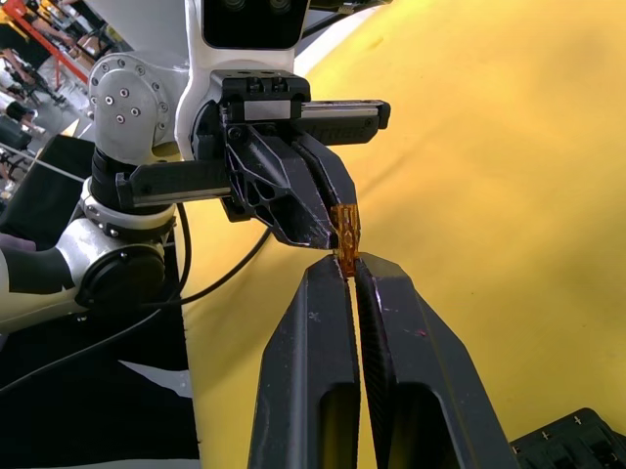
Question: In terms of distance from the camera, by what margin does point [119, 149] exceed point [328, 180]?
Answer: Around 0.125 metres deeper.

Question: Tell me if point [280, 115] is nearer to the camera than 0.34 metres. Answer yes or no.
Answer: Yes

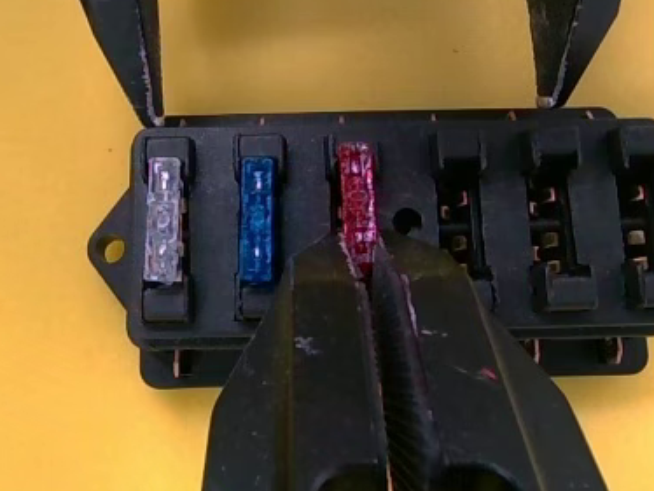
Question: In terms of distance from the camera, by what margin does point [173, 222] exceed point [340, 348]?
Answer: Around 0.037 metres deeper.

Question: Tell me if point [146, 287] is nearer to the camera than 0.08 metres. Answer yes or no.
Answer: No

